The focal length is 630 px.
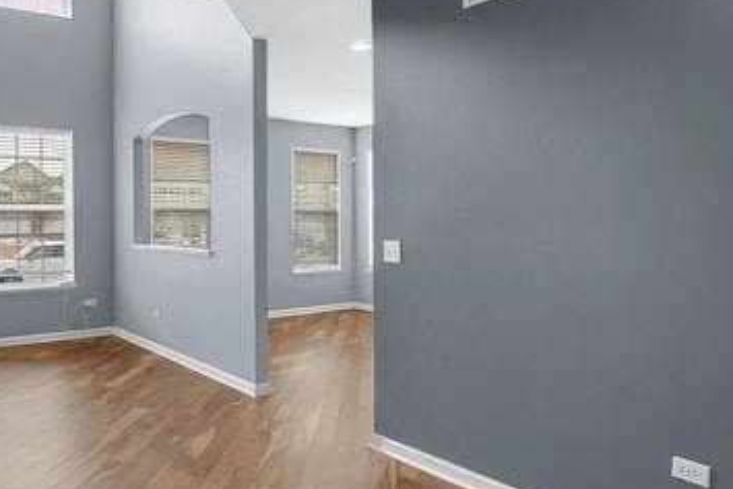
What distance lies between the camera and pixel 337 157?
9.11 meters

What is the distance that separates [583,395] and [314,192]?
20.8 feet

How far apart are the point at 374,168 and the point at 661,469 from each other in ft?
6.62

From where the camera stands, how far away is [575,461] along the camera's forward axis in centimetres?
291

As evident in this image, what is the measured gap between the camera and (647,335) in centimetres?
268

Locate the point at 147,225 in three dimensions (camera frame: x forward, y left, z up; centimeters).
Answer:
(635, 232, 19)

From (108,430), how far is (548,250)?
2775 mm

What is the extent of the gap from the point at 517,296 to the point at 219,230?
9.03 feet

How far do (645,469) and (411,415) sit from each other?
1.23 meters

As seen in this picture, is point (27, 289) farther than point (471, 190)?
Yes

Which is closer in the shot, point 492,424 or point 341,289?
point 492,424

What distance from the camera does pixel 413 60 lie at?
3515 millimetres

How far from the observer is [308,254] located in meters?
8.82

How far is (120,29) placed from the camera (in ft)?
21.0

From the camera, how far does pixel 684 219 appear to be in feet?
8.42

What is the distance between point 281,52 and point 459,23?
7.17 ft

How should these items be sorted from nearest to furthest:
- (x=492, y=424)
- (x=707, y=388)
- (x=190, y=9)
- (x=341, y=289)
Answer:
(x=707, y=388), (x=492, y=424), (x=190, y=9), (x=341, y=289)

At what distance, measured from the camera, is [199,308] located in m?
5.32

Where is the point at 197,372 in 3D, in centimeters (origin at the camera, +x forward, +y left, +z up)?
(526, 146, -109)

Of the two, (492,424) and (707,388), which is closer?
(707,388)

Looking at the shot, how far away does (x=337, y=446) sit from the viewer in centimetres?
378

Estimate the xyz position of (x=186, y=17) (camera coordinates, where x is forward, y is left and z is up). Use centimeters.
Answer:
(530, 159, 201)

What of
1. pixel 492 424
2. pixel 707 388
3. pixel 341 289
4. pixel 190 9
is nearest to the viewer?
pixel 707 388
